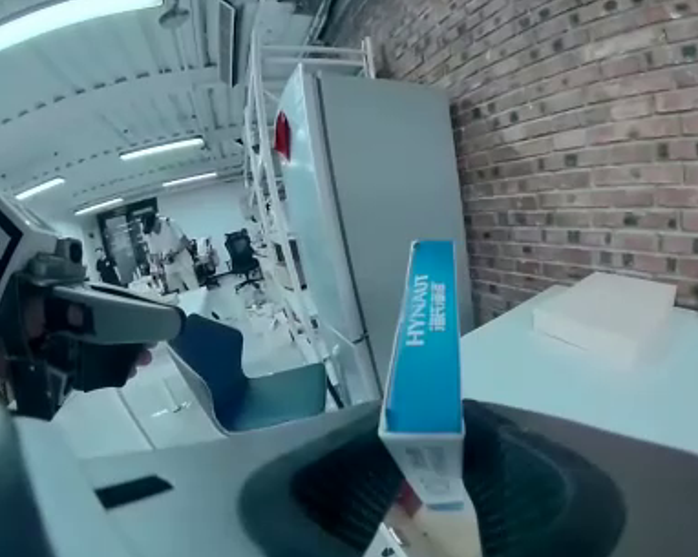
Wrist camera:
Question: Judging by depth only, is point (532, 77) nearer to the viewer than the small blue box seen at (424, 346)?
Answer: nope

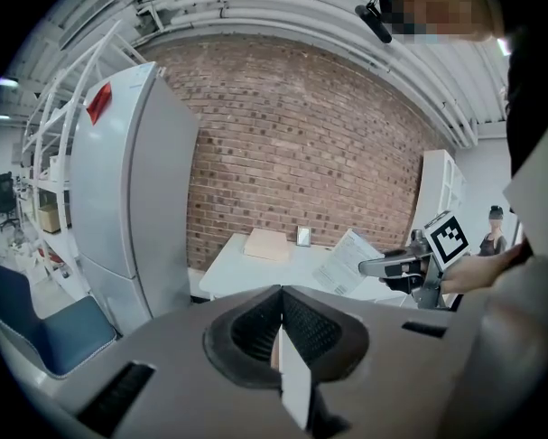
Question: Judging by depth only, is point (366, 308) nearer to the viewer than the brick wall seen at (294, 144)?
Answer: yep

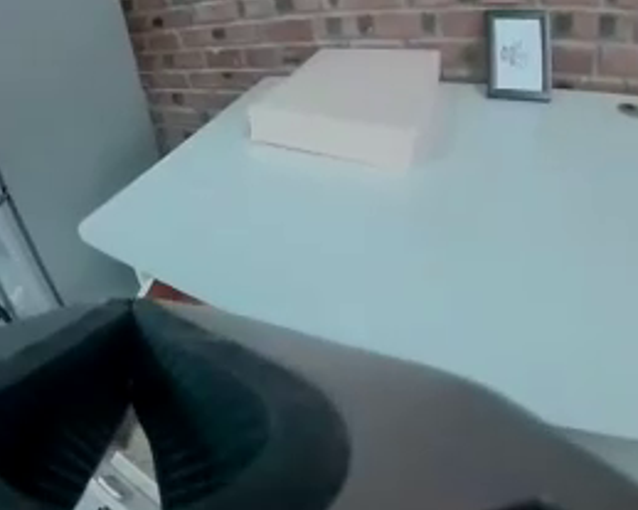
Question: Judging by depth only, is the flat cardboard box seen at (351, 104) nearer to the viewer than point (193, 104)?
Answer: yep

